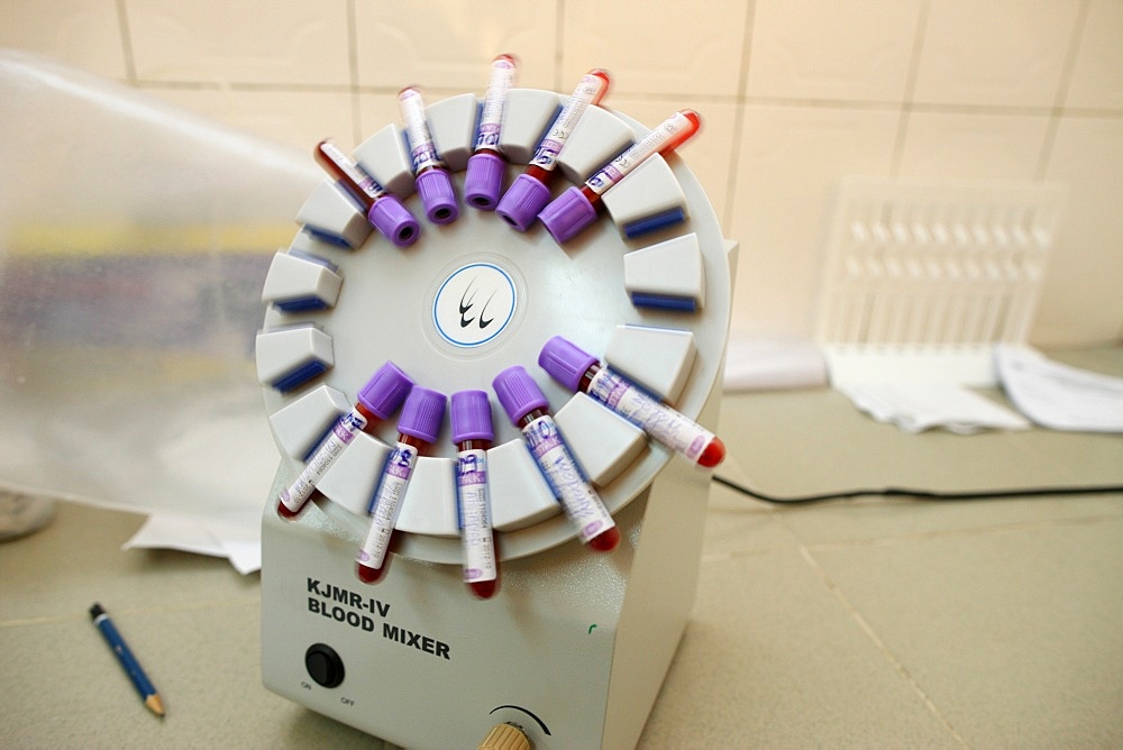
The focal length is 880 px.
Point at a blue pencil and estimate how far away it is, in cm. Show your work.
Position in the image: (127, 660)
Edges: (93, 604), (162, 715)
Apparent size = √((162 − 93)² + (715 − 604)²) = 131 px
Physical size ≈ 6.5 cm
Depth = focal length × physical size ÷ apparent size = 880 × 6.5 ÷ 131 = 43.7 cm
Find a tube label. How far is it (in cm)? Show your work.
Position in the image: (475, 515)
Edges: (469, 450), (481, 579)
Apparent size = √((481 − 469)² + (579 − 450)²) = 130 px
Physical size ≈ 4.8 cm
Depth = focal length × physical size ÷ apparent size = 880 × 4.8 ÷ 130 = 32.5 cm
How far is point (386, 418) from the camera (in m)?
0.348
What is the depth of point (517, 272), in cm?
35.6
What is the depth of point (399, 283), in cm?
36.9
